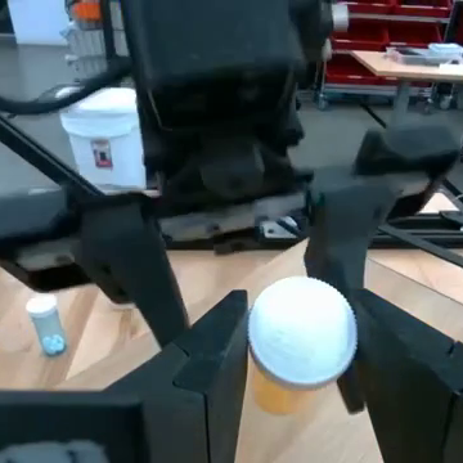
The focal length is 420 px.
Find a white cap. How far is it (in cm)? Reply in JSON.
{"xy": [301, 315], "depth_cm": 9.8}
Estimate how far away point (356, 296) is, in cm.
9.9
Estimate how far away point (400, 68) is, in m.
2.352
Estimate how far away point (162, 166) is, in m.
0.155
